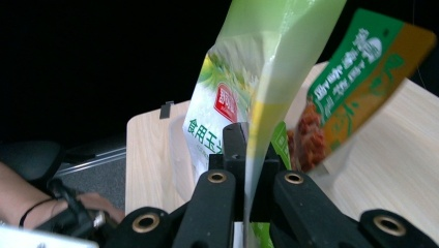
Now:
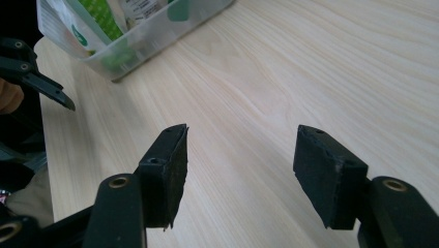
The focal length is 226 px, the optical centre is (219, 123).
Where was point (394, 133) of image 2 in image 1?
out of view
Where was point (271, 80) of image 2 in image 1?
out of view
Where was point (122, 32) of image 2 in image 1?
hidden
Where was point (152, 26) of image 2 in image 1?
hidden
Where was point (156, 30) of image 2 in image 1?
hidden
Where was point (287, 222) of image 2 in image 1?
out of view
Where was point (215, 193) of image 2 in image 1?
out of view
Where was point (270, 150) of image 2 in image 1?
out of view
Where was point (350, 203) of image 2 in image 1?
on the gripper
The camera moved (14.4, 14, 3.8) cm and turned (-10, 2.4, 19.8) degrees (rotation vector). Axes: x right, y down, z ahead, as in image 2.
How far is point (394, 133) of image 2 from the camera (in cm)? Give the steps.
In image 1: out of view, so can't triangulate
Depth by eye: about 16.7 cm
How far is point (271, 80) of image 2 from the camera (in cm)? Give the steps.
In image 1: out of view, so can't triangulate
Depth by eye: about 22.7 cm
